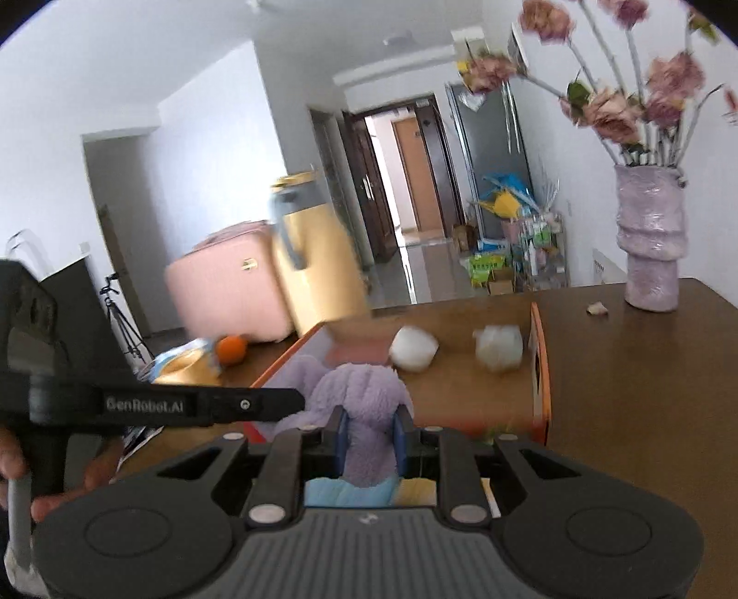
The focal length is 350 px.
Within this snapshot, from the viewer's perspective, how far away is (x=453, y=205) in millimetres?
4424

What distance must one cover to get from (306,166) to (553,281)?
2.43m

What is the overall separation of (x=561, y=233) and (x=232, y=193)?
276.2cm

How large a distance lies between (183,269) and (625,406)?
819 millimetres

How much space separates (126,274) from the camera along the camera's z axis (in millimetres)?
3607

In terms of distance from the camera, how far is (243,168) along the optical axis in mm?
2720

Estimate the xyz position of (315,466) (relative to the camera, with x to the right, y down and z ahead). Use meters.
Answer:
(-0.016, 0.041, 0.097)

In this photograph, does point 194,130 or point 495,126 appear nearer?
point 495,126

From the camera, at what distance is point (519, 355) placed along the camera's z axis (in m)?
0.40

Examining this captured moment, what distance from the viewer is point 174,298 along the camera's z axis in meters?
0.71

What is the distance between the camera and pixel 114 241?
3.52 m

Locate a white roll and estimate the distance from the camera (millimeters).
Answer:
(413,350), 460 millimeters

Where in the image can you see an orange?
[231,348]

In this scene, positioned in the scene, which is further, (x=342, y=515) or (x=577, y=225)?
(x=577, y=225)

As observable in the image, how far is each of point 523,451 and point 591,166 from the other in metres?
1.53

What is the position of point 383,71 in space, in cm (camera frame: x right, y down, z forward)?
(17.5, -336.7, 353.0)

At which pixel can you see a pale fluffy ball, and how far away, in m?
[501,348], 0.407 m

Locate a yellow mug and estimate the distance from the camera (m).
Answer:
(187, 369), 0.515 m

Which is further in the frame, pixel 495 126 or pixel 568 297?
pixel 495 126

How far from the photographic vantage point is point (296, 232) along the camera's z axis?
529 mm

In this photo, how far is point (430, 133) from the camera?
4084 mm
